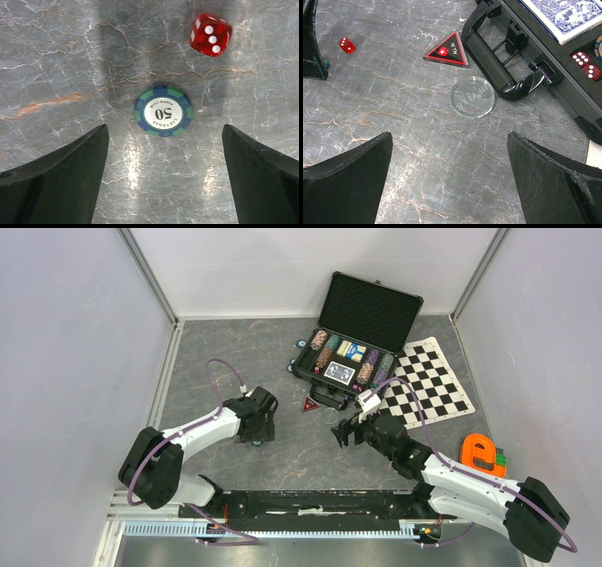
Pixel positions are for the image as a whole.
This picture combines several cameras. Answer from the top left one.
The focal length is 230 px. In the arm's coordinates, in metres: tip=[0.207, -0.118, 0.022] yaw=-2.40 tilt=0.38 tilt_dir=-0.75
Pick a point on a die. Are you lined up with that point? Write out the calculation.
Die: pixel (210, 33)
Going straight down, the gripper lands at: (165, 121)
Gap right in the image ≈ 0.023 m
Gap up in the image ≈ 0.063 m
Image right, in the arm's axes = (cos(yaw), sin(yaw)) = (cos(-2.40), sin(-2.40)) = (-0.737, -0.675)
Image up, in the arm's axes = (-sin(yaw), cos(yaw)) = (0.675, -0.737)
Move = gap right × image right + gap up × image up = 0.023 × (-0.737, -0.675) + 0.063 × (0.675, -0.737) = (0.026, -0.062) m
New position = tip + move = (0.207, -0.118) + (0.026, -0.062) = (0.233, -0.180) m
Distance to move = √(0.026² + (-0.062)²) = 0.067 m
Lined up (within 0.02 m)? 0.067 ≥ 0.02, so no
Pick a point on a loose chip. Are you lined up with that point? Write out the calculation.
Loose chip: pixel (163, 111)
Going straight down, the gripper lands at: (165, 121)
Gap right in the image ≈ -0.002 m
Gap up in the image ≈ 0.008 m
Image right, in the arm's axes = (cos(yaw), sin(yaw)) = (cos(-2.40), sin(-2.40)) = (-0.737, -0.675)
Image up, in the arm's axes = (-sin(yaw), cos(yaw)) = (0.675, -0.737)
Move = gap right × image right + gap up × image up = -0.002 × (-0.737, -0.675) + 0.008 × (0.675, -0.737) = (0.007, -0.005) m
New position = tip + move = (0.207, -0.118) + (0.007, -0.005) = (0.214, -0.123) m
Distance to move = √(0.007² + (-0.005)²) = 0.009 m
Lined up (within 0.02 m)? 0.009 < 0.02, so yes
